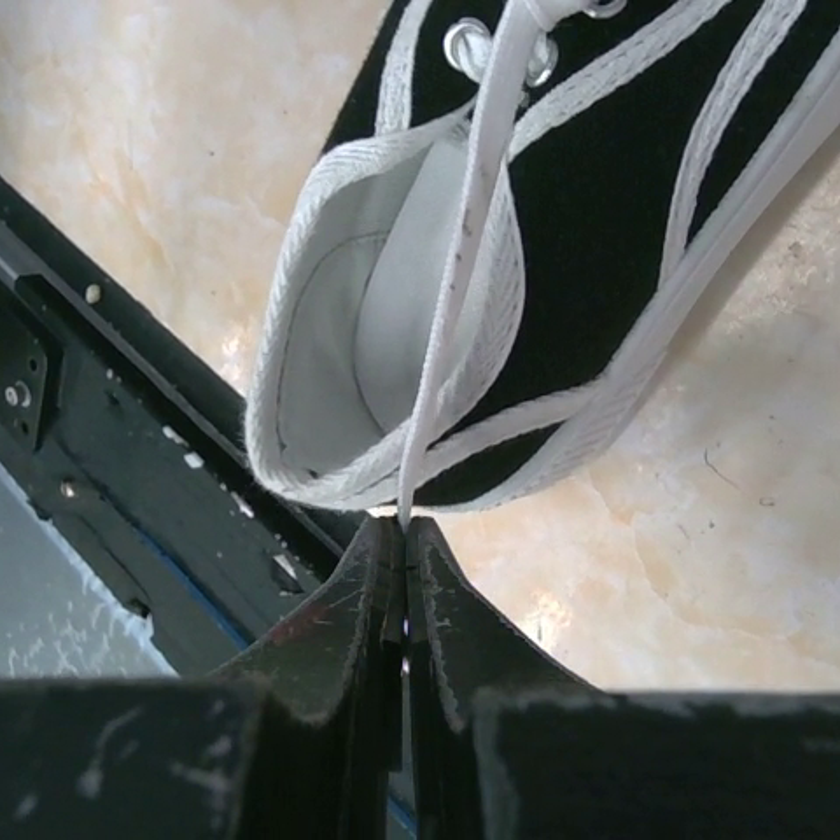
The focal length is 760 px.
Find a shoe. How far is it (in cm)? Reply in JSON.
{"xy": [550, 174], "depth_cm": 13.5}
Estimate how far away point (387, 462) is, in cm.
15.3
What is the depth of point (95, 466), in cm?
37.4
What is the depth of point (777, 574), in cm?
19.3
